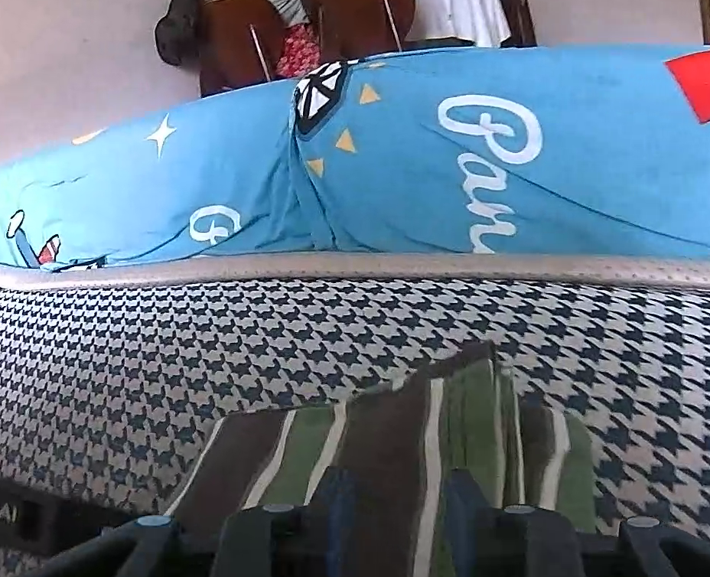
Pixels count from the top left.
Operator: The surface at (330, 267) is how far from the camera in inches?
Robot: 19.4 inches
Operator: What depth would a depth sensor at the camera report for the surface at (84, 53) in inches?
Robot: 59.2 inches
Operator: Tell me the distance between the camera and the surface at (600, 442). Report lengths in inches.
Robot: 9.9 inches
